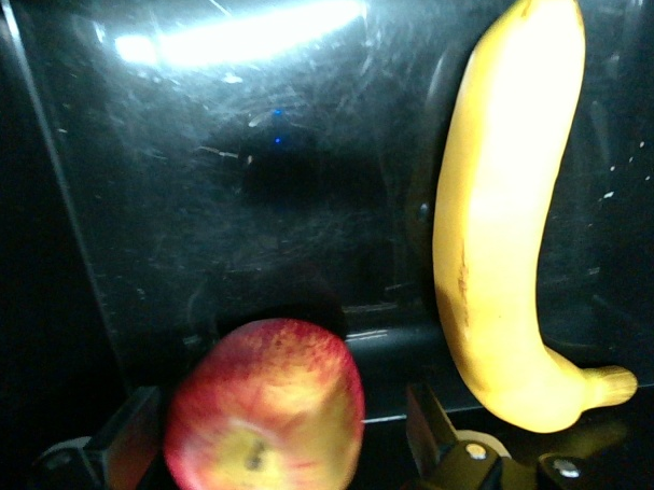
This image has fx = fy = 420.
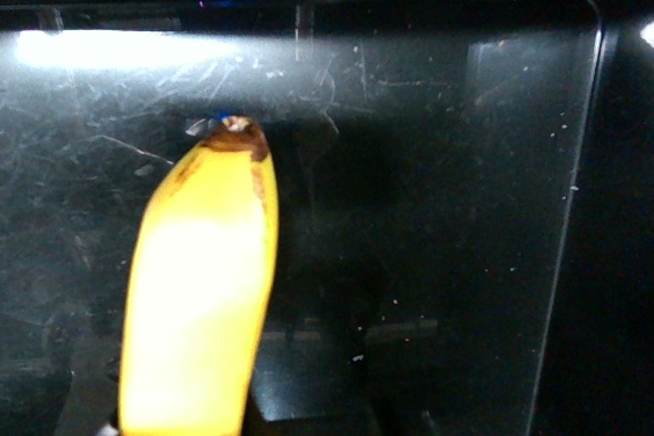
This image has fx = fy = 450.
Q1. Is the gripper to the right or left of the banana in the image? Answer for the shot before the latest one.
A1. left

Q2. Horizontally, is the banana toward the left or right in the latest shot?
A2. left

